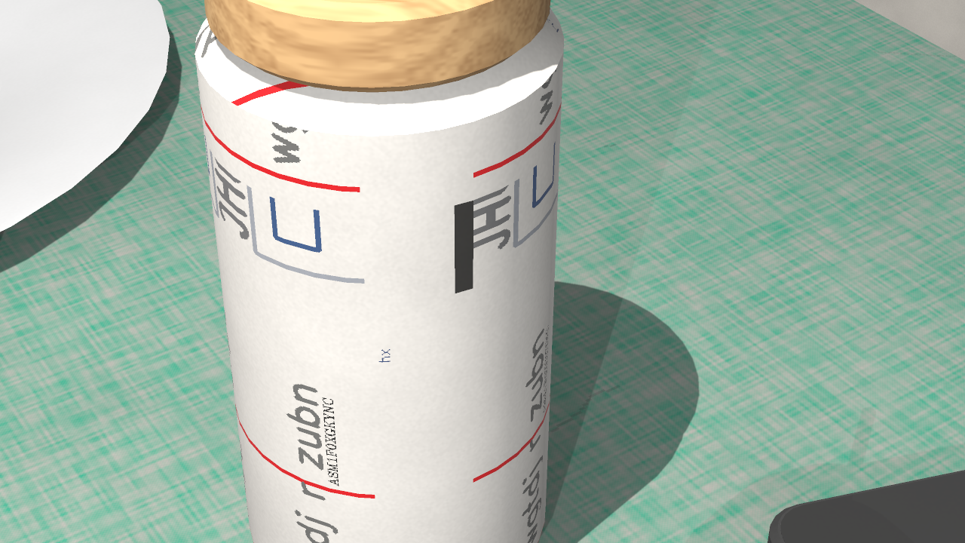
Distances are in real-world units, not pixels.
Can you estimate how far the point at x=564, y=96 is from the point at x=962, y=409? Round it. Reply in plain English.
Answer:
I get 16 centimetres.
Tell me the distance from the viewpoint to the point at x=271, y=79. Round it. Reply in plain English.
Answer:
I'd estimate 25 centimetres.
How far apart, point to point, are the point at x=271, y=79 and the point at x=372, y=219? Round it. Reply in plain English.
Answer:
About 3 centimetres apart.
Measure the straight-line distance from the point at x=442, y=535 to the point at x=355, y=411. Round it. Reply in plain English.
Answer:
3 centimetres
